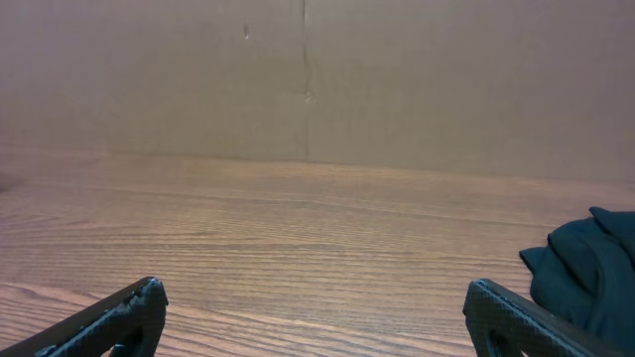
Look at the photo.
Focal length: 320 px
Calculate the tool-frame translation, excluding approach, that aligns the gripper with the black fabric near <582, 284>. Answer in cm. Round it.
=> 26 cm right / 16 cm down
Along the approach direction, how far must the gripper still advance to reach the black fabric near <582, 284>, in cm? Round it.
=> 17 cm
